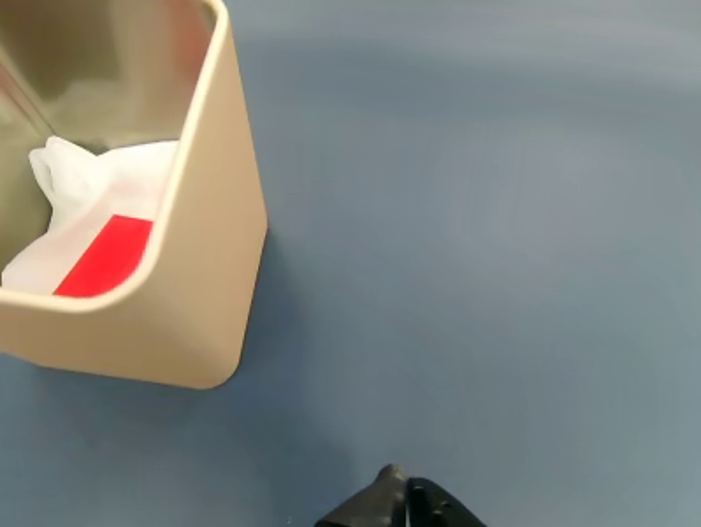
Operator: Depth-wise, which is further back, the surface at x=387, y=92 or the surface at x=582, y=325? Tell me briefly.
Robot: The surface at x=387, y=92, it's more distant.
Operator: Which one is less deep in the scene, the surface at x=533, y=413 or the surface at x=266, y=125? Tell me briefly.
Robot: It looks like the surface at x=533, y=413 is nearer.
